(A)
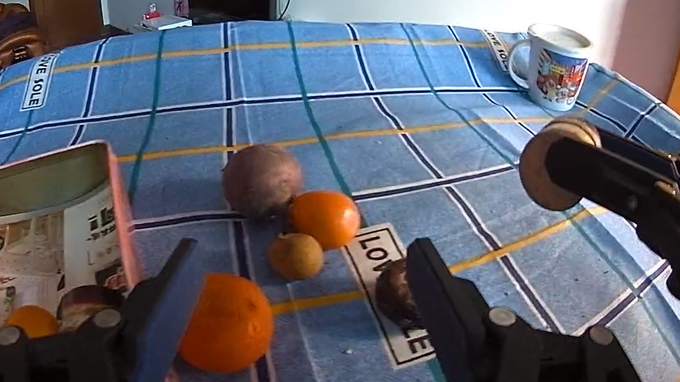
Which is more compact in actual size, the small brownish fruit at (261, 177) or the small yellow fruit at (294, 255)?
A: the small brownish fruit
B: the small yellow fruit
B
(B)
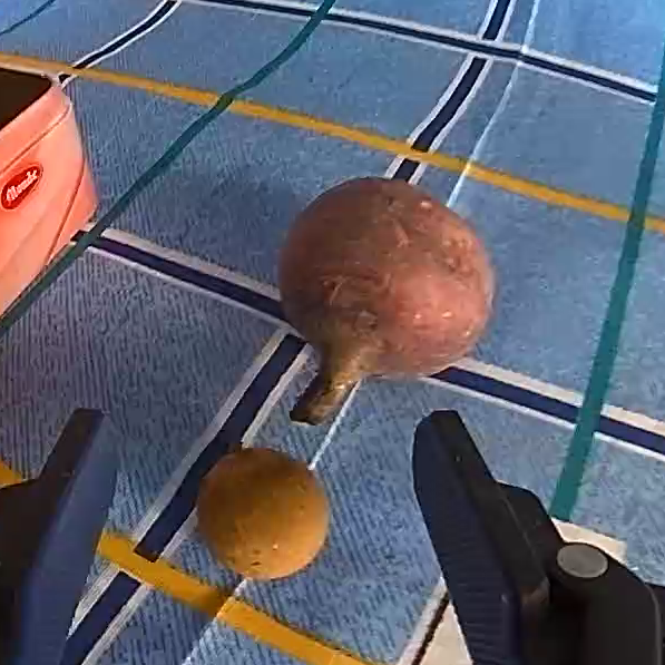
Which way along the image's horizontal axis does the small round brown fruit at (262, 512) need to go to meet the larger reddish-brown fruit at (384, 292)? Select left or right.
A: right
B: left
A
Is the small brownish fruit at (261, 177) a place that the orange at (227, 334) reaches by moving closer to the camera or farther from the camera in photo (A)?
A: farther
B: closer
A
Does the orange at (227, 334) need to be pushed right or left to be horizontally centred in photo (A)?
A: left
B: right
B
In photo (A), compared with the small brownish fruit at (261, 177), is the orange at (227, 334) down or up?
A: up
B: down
B
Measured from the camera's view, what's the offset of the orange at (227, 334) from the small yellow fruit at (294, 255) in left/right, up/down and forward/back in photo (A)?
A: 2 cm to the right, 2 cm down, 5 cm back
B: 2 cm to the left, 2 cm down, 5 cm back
B
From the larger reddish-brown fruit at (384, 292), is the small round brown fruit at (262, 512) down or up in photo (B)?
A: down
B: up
A
